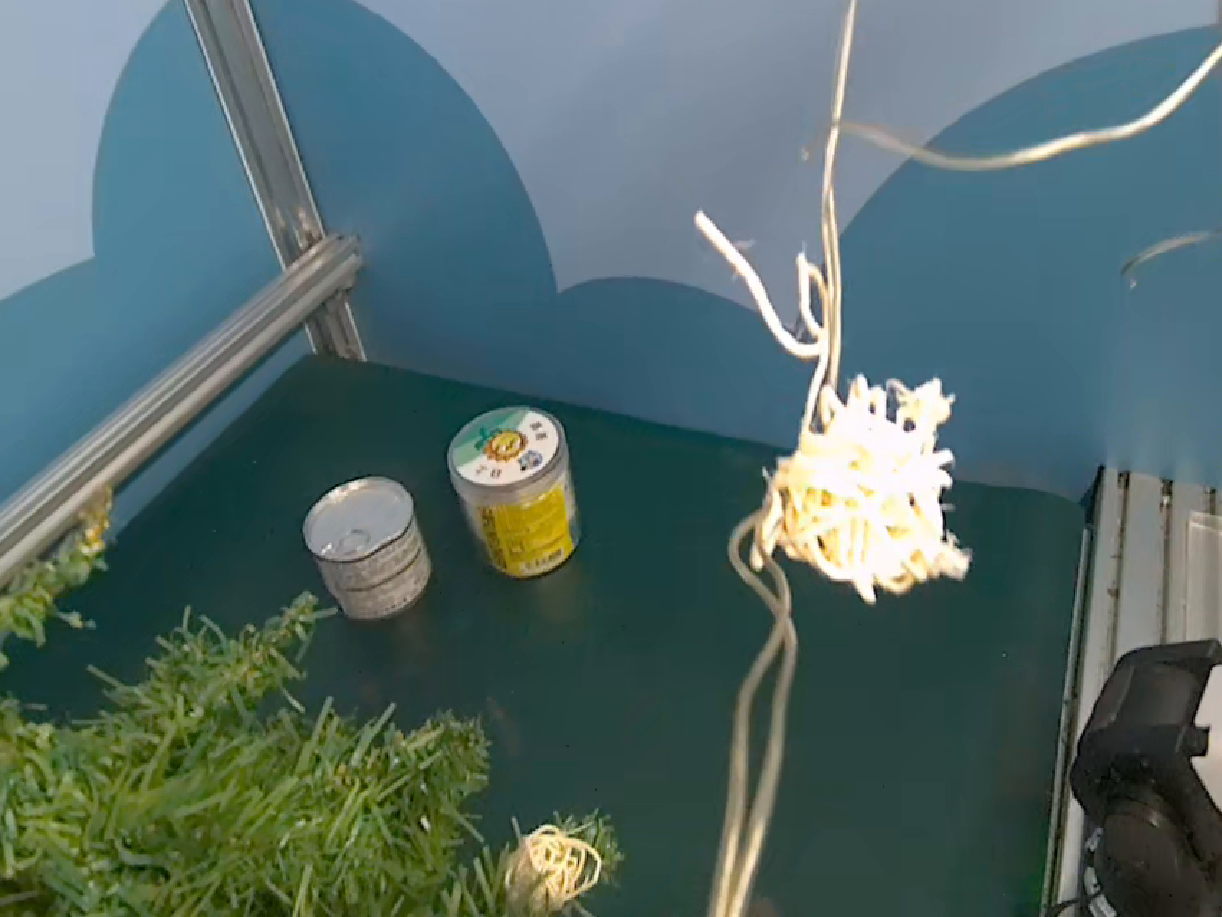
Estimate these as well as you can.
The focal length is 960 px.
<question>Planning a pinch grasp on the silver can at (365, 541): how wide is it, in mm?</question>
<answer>68 millimetres</answer>
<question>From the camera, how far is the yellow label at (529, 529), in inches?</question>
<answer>26.4 inches</answer>
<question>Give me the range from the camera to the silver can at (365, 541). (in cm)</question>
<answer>65.5 centimetres</answer>
